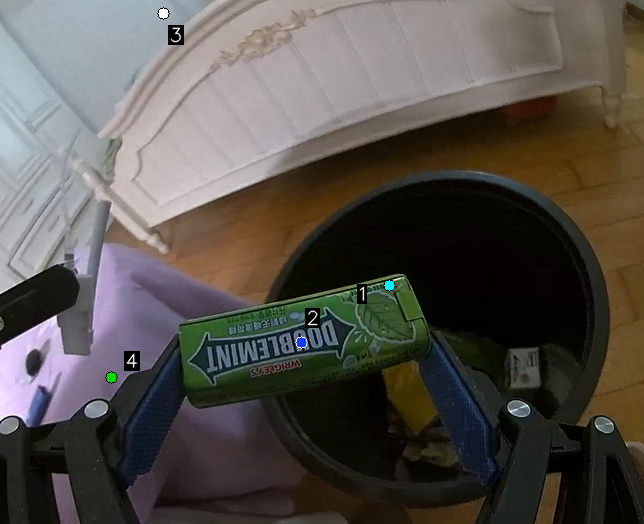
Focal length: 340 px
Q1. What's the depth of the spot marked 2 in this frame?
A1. 104 millimetres

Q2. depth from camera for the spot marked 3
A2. 2042 millimetres

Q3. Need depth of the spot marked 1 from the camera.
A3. 117 millimetres

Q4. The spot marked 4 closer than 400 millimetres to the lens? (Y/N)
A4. Y

